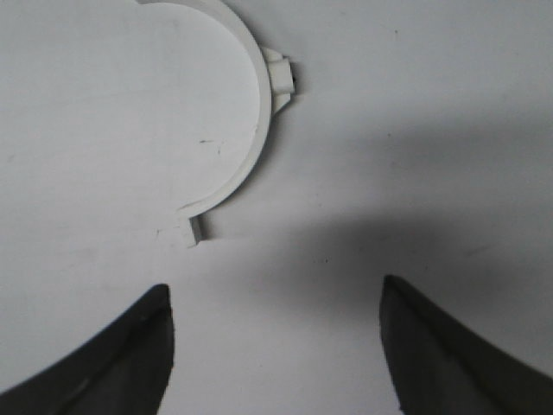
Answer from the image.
The point at (15, 71) is how far from the camera?
(A) 14 cm
(B) 23 cm
Answer: (B)
How far does the point at (301, 386) lie from the point of view of this shot?
(A) 40 cm
(B) 63 cm
(C) 25 cm
Answer: (C)
Camera-to-point at (449, 88) range?
(A) 23 cm
(B) 50 cm
Answer: (A)
Depth estimate for the point at (190, 335), please.
(A) 57 cm
(B) 16 cm
(C) 25 cm
(D) 37 cm
Answer: (C)
Tell me the distance from the viewpoint to the point at (418, 217).
(A) 15 cm
(B) 24 cm
(C) 38 cm
(D) 59 cm
Answer: (B)
Report the depth value at the point at (225, 86).
(A) 23 cm
(B) 34 cm
(C) 50 cm
Answer: (A)
Looking at this photo, what's the depth of the point at (371, 190)?
(A) 15 cm
(B) 24 cm
Answer: (B)
